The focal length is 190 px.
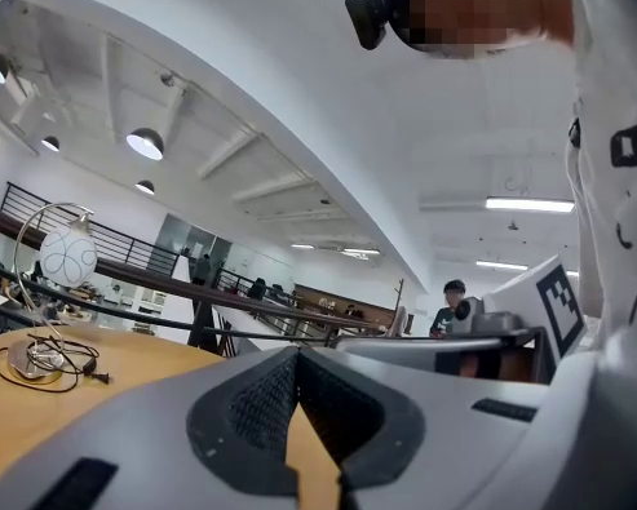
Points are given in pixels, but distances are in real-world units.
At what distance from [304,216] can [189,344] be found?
15.794 ft

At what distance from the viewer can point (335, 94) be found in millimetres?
1579

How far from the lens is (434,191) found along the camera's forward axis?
3.279m

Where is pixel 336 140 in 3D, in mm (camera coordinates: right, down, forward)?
(183, -1037, 1626)

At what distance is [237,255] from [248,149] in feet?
11.557

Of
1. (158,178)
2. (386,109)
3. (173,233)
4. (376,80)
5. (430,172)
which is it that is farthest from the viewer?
(173,233)

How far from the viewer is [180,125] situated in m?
2.997

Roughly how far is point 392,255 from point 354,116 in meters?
2.187

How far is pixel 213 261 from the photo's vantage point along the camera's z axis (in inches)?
221.97

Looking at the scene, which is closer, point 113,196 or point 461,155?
point 461,155

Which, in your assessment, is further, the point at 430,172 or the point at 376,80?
the point at 430,172

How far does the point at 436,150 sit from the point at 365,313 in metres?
5.001

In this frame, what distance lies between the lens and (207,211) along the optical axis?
17.205 feet

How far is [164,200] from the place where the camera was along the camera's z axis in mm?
4243

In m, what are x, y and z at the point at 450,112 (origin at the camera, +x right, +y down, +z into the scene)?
(1.640, -1.688, 1.857)

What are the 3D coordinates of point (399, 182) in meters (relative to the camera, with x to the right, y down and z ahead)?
(1.284, -1.118, 2.887)

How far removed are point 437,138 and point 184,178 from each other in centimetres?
590.3

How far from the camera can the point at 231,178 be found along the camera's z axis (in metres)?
4.683

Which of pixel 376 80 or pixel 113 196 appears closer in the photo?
pixel 376 80

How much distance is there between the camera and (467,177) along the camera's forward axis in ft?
8.860

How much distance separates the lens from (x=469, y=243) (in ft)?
14.439

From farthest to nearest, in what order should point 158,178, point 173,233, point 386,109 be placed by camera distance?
1. point 173,233
2. point 158,178
3. point 386,109

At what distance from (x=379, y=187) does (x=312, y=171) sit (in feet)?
3.541
